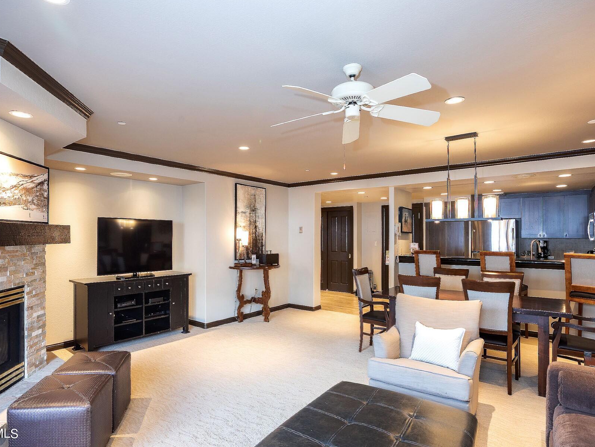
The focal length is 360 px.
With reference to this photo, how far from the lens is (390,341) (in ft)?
10.1

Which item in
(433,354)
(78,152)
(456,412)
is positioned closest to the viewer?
(456,412)

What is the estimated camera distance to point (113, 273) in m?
4.81

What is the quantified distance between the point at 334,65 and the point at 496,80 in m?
1.16

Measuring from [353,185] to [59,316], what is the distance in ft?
16.0

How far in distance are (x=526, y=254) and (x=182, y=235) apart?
268 inches

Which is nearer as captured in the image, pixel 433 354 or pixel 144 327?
pixel 433 354

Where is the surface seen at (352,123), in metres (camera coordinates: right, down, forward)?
(0.37, -0.68, 2.49)

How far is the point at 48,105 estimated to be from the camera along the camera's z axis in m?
2.47

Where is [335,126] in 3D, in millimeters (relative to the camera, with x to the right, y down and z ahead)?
(360, -931, 3486)

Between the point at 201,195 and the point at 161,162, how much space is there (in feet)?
2.91

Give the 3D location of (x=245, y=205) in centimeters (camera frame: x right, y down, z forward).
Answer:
(-93, -32, 634)

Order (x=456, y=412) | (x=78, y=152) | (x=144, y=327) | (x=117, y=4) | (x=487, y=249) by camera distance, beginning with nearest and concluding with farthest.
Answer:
(x=117, y=4) → (x=456, y=412) → (x=78, y=152) → (x=144, y=327) → (x=487, y=249)

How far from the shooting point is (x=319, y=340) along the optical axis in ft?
16.5

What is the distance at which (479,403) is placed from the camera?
3.23 meters

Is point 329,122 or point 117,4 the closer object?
point 117,4

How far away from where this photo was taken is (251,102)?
2.87 m

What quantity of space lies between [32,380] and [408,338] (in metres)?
3.12

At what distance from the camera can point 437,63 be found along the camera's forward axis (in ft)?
7.40

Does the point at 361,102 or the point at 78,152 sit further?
the point at 78,152

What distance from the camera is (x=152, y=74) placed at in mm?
2353

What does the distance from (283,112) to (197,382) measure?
2.71 meters

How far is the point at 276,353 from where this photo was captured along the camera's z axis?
447cm
